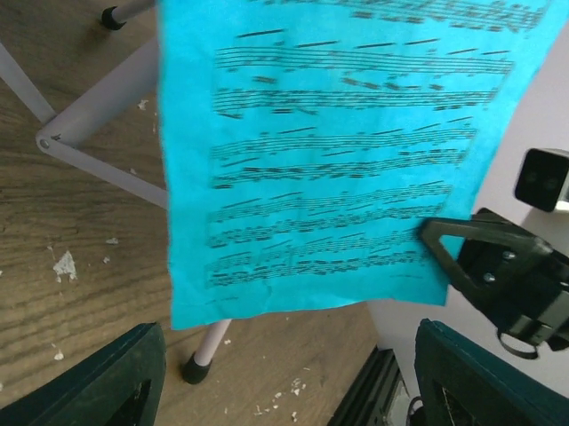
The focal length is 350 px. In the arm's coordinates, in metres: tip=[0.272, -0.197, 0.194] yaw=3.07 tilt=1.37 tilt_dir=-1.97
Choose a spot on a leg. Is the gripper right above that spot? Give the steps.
Leg: at (196, 368)
Where the gripper would land: left of the picture
Error right in the picture ≈ 0.117 m
Error up in the picture ≈ 0.060 m
Picture right, in the arm's axes = (cos(yaw), sin(yaw)) = (cos(3.07), sin(3.07)) = (-0.997, 0.072)
Picture up, in the arm's axes = (-sin(yaw), cos(yaw)) = (-0.072, -0.997)
Move = error right · picture right + error up · picture up = 0.117 · (-0.997, 0.072) + 0.060 · (-0.072, -0.997) = (-0.121, -0.051) m
New position = tip + move = (0.272, -0.197) + (-0.121, -0.051) = (0.151, -0.248) m
Distance to move = √((-0.121)² + (-0.051)²) = 0.131 m
Lined up (within 0.02 m)? 0.131 ≥ 0.02, so no
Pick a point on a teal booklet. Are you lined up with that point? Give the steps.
Teal booklet: at (329, 123)
Where the gripper would land: left of the picture
Error right in the picture ≈ 0.010 m
Error up in the picture ≈ 0.108 m
Picture right, in the arm's axes = (cos(yaw), sin(yaw)) = (cos(3.07), sin(3.07)) = (-0.997, 0.072)
Picture up, in the arm's axes = (-sin(yaw), cos(yaw)) = (-0.072, -0.997)
Move = error right · picture right + error up · picture up = 0.010 · (-0.997, 0.072) + 0.108 · (-0.072, -0.997) = (-0.018, -0.107) m
New position = tip + move = (0.272, -0.197) + (-0.018, -0.107) = (0.254, -0.304) m
Distance to move = √((-0.018)² + (-0.107)²) = 0.109 m
Lined up (within 0.02 m)? 0.109 ≥ 0.02, so no
